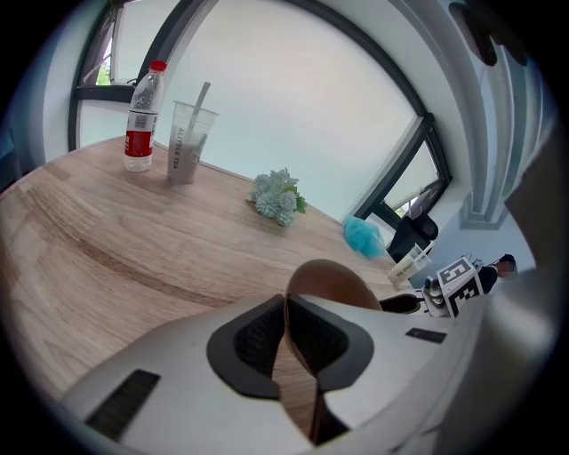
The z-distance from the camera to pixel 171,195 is 0.197 m.
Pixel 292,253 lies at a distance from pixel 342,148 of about 0.805 m.
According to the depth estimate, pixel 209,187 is 0.280 m from the camera.
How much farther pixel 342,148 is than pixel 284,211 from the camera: 0.454 m.
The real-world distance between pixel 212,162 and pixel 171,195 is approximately 0.611 m.
